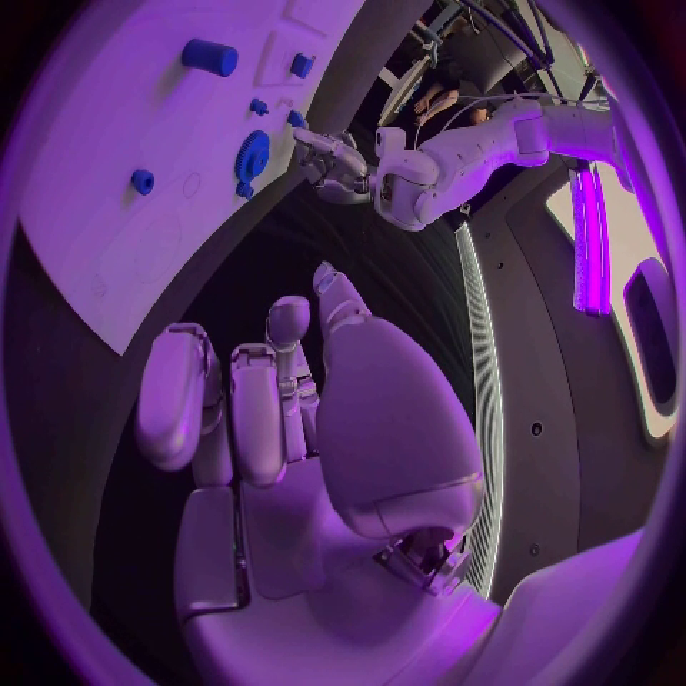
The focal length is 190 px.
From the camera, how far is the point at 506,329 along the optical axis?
1322 millimetres

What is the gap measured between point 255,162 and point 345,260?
0.80m

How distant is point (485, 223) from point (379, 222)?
2130mm

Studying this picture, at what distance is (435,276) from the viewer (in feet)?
4.98

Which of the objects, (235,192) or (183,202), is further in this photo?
(235,192)

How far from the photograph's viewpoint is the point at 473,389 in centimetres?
132.2

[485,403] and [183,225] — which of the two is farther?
[485,403]

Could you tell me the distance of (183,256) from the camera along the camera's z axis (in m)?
0.18

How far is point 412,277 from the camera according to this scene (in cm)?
128.9

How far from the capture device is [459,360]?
1325 mm

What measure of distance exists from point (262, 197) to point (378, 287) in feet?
2.66

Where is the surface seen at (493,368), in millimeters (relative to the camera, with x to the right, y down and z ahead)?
(1278, 163, 1273)

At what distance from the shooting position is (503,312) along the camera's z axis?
1.41 meters

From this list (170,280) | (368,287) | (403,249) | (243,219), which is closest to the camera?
(170,280)

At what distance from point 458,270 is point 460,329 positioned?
0.82m

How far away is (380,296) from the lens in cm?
103.9

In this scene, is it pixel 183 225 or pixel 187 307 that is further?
pixel 187 307

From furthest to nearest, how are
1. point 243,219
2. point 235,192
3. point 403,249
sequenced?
point 403,249 → point 243,219 → point 235,192

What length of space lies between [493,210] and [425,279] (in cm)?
208.4

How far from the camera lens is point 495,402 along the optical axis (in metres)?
1.14

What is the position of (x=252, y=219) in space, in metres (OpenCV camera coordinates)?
(-0.181, -0.208, 0.346)

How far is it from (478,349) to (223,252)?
6.159ft

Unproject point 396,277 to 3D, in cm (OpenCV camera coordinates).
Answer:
(37.3, -33.8, 117.8)
